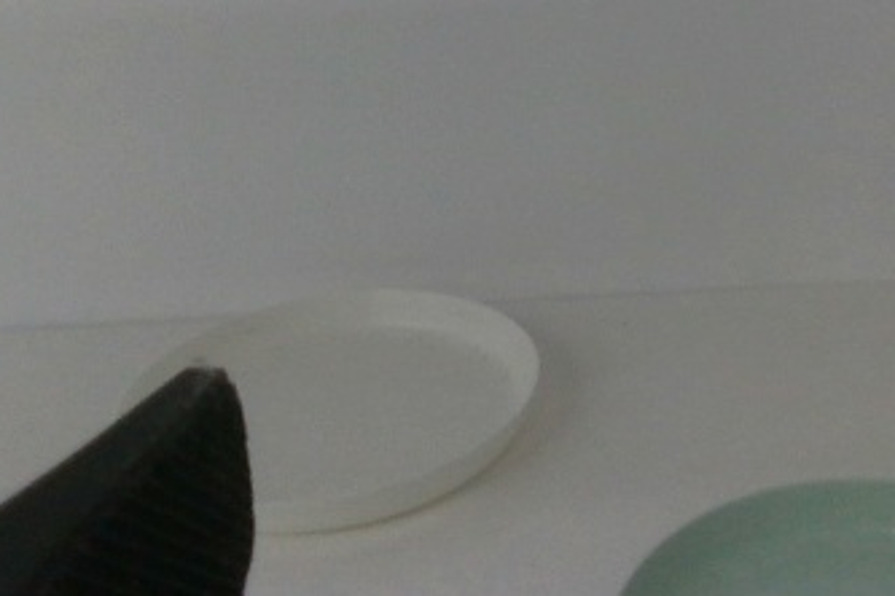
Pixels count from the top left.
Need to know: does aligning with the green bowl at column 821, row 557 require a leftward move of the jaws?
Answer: No
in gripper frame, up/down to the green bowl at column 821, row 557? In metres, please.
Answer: 0.229 m down
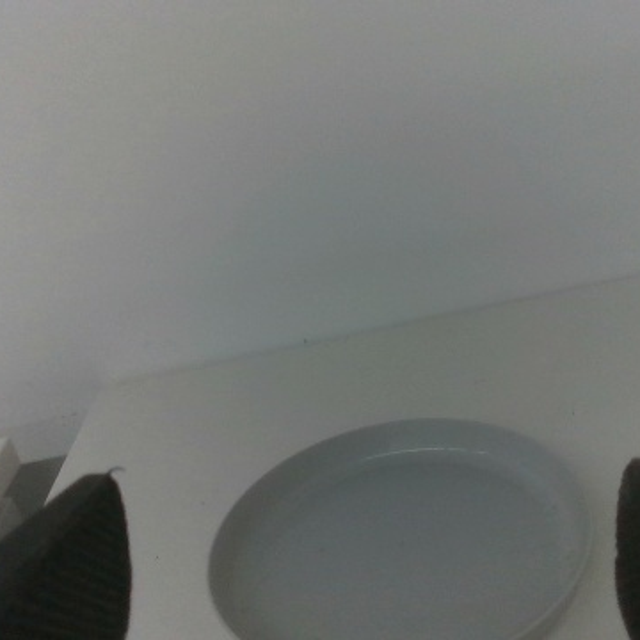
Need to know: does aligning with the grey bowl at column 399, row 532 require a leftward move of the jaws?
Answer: No
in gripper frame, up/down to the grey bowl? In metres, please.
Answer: 0.180 m down
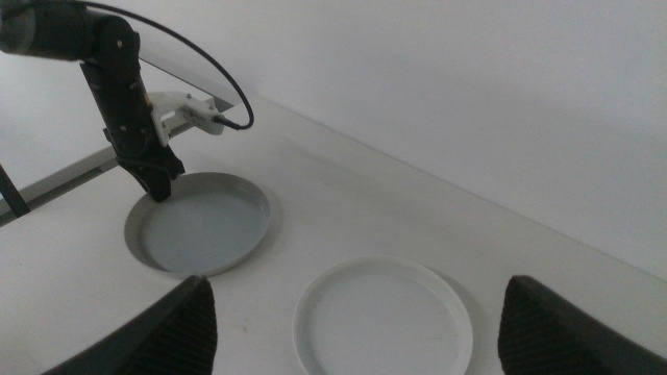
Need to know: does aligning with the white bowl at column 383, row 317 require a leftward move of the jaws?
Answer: No
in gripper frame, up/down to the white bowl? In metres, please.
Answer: 0.249 m down
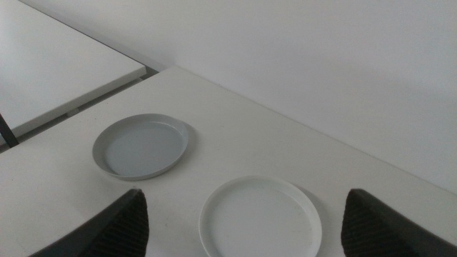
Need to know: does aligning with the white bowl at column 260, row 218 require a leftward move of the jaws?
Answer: No
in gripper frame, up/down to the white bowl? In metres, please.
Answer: 0.251 m down
